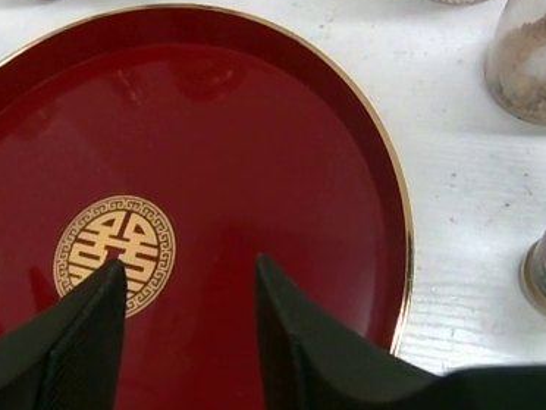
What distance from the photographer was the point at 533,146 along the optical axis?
11.36 inches

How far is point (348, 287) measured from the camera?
0.890 ft

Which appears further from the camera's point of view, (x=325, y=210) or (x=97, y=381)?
(x=325, y=210)

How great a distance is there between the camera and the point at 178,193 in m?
0.310

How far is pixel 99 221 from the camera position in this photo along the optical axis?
312 millimetres

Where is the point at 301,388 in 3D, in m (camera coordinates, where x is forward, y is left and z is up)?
(0.072, -0.003, -0.023)

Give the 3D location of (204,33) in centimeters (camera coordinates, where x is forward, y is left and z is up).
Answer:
(33.9, 4.1, 10.2)

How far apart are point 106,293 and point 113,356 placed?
0.053 feet

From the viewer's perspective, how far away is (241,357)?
0.880 ft

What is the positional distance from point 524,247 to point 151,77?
8.76 inches

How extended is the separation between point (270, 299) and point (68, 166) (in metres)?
0.253

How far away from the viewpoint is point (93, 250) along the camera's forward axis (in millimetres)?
305

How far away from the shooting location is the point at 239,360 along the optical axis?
268mm

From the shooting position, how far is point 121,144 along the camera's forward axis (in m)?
0.330

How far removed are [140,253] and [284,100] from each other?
0.114 m

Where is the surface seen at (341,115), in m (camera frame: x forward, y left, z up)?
(0.306, -0.035, 0.047)

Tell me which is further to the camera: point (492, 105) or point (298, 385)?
point (492, 105)

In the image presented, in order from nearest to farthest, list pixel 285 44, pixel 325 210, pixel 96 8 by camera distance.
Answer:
pixel 325 210 → pixel 285 44 → pixel 96 8

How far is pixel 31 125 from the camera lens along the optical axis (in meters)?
0.351

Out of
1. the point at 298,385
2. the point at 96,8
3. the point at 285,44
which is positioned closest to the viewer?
the point at 298,385

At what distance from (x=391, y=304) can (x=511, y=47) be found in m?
0.127
